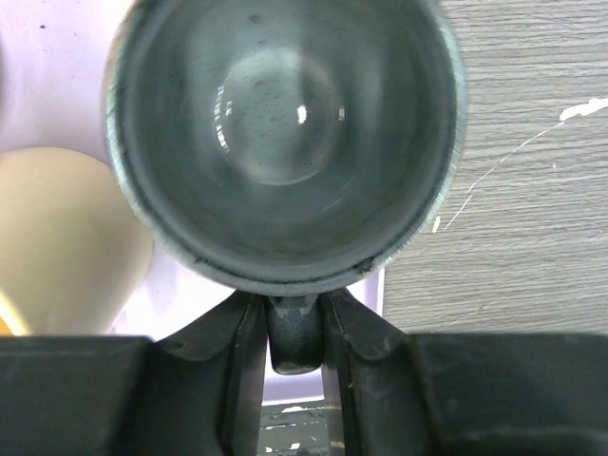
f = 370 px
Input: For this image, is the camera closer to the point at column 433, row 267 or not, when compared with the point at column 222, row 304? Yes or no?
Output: no
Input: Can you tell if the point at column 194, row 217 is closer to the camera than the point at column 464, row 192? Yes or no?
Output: yes
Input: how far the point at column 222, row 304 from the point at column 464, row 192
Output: 13.9 cm
